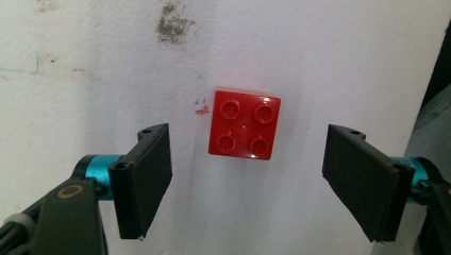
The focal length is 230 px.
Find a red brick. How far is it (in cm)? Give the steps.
Pixel: (245, 124)
Edge pixels: (240, 156), (248, 93)
Size in pixels = √((248 − 240)² + (156 − 93)²) = 64 px
True size ≈ 3.1 cm
Distance = focal length × true size ÷ size in pixels = 230 × 3.1 ÷ 64 = 11.1 cm
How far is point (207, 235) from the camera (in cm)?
16.4
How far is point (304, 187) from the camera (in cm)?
15.8
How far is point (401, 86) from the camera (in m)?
0.146
